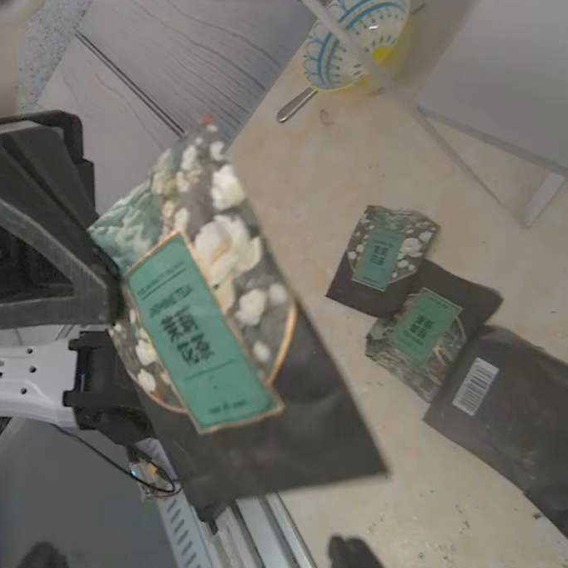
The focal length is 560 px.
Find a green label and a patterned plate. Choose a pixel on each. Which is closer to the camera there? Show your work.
Green label: pixel (225, 396), depth: about 14.9 cm
Patterned plate: pixel (370, 7), depth: about 56.3 cm
Comparison: 14.9 < 56.3
Closer to the camera: green label
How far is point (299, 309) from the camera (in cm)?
13.1
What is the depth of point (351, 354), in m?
0.476
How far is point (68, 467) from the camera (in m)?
0.729
